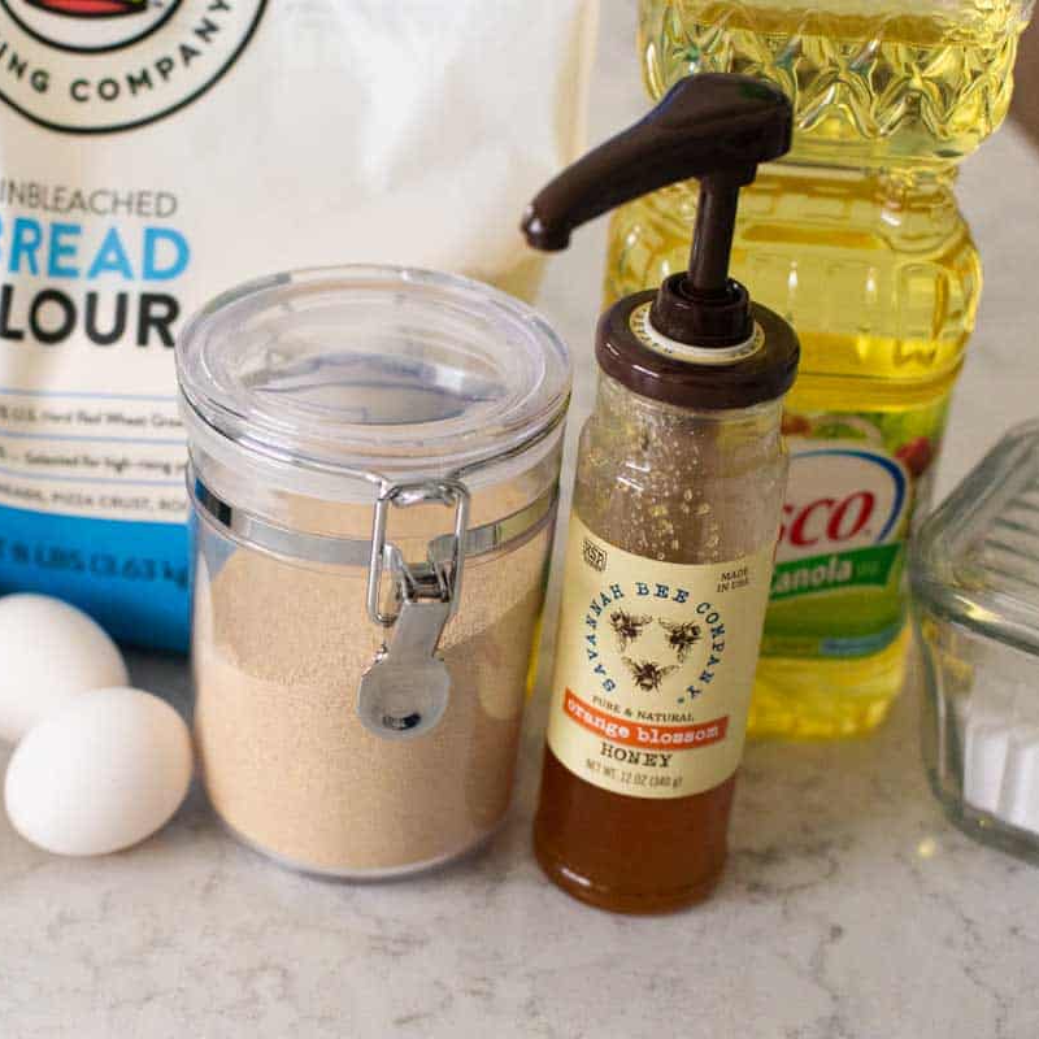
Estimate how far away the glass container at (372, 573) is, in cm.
69.6
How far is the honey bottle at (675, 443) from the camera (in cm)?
64.5
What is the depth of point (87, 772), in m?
0.712
